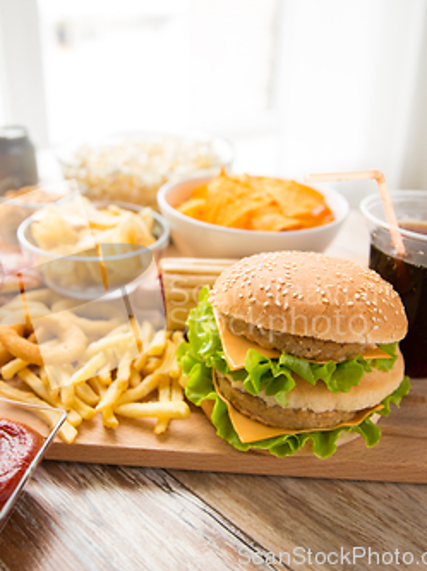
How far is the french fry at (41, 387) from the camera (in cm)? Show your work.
Edge pixels: (21, 369), (59, 407)
Actual size ≈ 3.4 cm
Size in the image = √((59 − 21)² + (407 − 369)²) = 54 px
Focal length ≈ 640 px
Depth = focal length × actual size / size in the image = 640 × 3.4 / 54 = 40.3 cm
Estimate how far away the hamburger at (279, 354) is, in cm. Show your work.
Edge pixels: (176, 354), (402, 355)
Actual size ≈ 13.1 cm
Size in the image = √((402 − 176)² + (355 − 354)²) = 226 px
Depth = focal length × actual size / size in the image = 640 × 13.1 / 226 = 37.1 cm
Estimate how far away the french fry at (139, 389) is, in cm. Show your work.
Edge pixels: (117, 405), (161, 373)
Actual size ≈ 3.5 cm
Size in the image = √((161 − 117)² + (405 − 373)²) = 54 px
Depth = focal length × actual size / size in the image = 640 × 3.5 / 54 = 41.5 cm
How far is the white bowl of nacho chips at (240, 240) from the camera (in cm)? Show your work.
Edge pixels: (157, 204), (348, 213)
Actual size ≈ 14.5 cm
Size in the image = √((348 − 157)² + (213 − 204)²) = 191 px
Depth = focal length × actual size / size in the image = 640 × 14.5 / 191 = 48.6 cm
